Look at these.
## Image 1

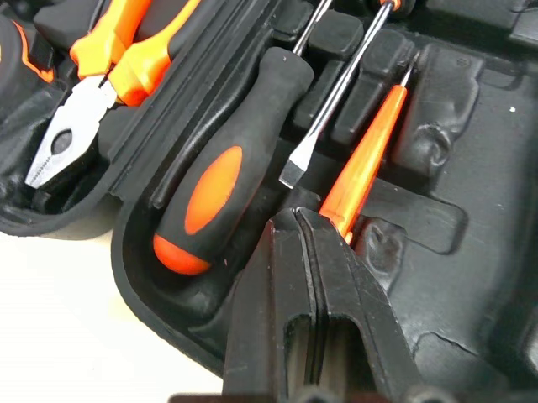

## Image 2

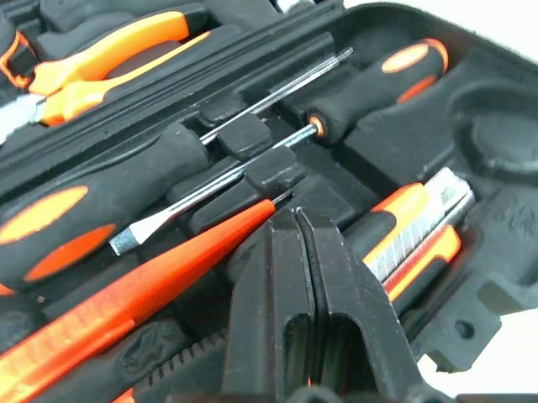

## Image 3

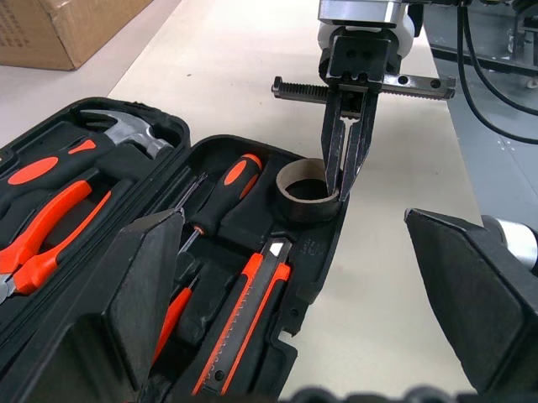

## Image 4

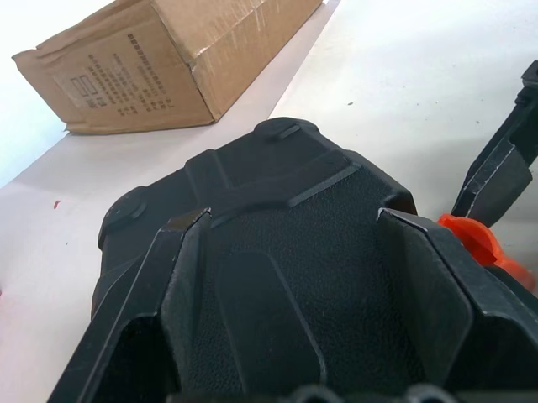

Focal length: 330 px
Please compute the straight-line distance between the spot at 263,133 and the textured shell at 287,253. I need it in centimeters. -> 9 cm
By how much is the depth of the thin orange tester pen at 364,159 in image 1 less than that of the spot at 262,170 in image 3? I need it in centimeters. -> 17 cm
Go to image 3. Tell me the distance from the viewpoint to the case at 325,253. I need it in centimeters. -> 22 cm
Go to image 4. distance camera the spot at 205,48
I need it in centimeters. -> 33 cm
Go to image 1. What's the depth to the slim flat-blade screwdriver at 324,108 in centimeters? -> 12 cm
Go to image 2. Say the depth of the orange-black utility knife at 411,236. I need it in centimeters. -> 11 cm
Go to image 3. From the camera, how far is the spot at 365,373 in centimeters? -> 20 cm
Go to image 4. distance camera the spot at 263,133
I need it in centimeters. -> 18 cm
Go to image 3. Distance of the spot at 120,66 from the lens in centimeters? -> 41 cm
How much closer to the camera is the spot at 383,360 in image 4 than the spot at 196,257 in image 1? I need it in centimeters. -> 3 cm
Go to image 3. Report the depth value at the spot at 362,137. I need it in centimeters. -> 24 cm
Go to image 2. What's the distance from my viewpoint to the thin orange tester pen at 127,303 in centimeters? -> 10 cm
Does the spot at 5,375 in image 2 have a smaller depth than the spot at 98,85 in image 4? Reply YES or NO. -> YES
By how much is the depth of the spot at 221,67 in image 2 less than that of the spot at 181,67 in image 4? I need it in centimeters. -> 17 cm
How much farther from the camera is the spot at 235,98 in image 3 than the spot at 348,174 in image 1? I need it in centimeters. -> 26 cm
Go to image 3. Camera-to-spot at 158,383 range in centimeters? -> 18 cm
